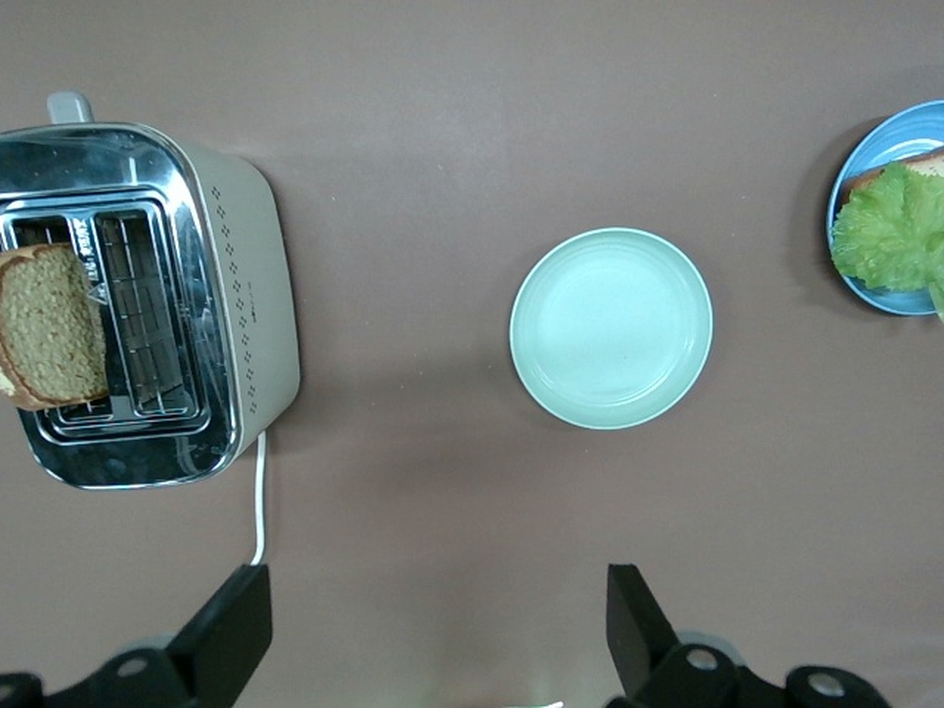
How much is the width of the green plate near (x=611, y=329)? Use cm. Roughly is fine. 20 cm.
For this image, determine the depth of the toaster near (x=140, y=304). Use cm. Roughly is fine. 40 cm.
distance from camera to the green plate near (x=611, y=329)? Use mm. 573 mm.
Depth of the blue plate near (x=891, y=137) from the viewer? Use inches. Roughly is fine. 21 in.
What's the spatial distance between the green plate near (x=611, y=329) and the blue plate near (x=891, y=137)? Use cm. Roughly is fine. 32 cm.
